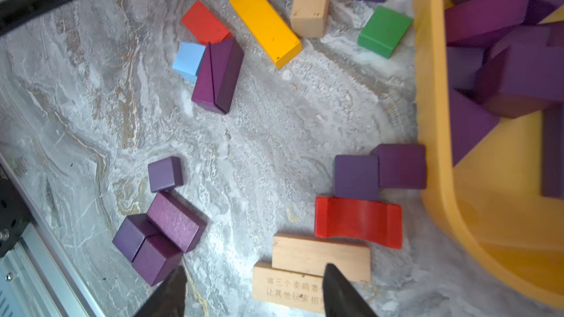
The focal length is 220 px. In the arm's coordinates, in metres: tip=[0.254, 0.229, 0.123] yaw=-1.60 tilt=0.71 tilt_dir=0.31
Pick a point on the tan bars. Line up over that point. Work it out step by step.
Tan bars: at (321, 255)
Spot straight below the gripper: (283, 239)
Offset right in the picture ≈ 0.029 m
Offset up in the picture ≈ -0.010 m
Picture right, in the arm's axes = (cos(yaw), sin(yaw)) = (cos(-1.60), sin(-1.60)) = (-0.029, -1.000)
Picture up, in the arm's axes = (-sin(yaw), cos(yaw)) = (1.000, -0.029)
Move = offset right × picture right + offset up × picture up = 0.029 × (-0.029, -1.000) + (-0.010) × (1.000, -0.029) = (-0.011, -0.029) m
New position = tip + move = (0.254, 0.229) + (-0.011, -0.029) = (0.243, 0.200) m
Length of the move = √((-0.011)² + (-0.029)²) = 0.031 m
Lined up to begin with (within 0.02 m)? 0.031 ≥ 0.02, so no
